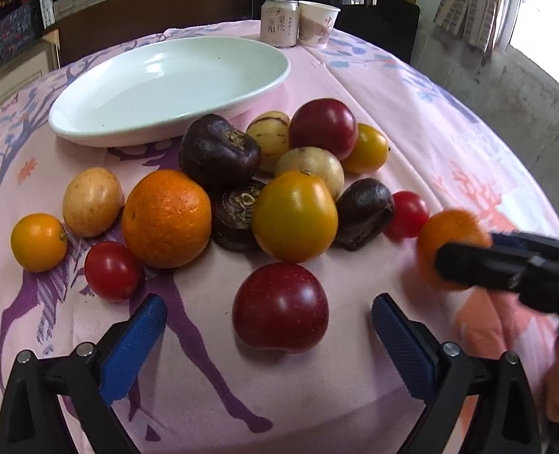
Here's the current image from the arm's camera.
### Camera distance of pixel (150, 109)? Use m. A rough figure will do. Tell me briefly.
Pixel (150, 109) lies at roughly 0.20 m from the camera.

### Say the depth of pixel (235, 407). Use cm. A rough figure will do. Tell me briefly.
Pixel (235, 407) has a depth from the camera of 9 cm.

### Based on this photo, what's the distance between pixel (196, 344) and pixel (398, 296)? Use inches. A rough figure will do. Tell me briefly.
The actual distance between pixel (196, 344) and pixel (398, 296) is close to 4 in.

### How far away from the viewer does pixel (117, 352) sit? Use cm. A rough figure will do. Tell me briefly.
Seen from the camera, pixel (117, 352) lies at a depth of 6 cm.

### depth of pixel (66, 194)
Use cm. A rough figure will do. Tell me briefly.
The distance from the camera to pixel (66, 194) is 11 cm.

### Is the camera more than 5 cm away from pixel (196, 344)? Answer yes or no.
yes

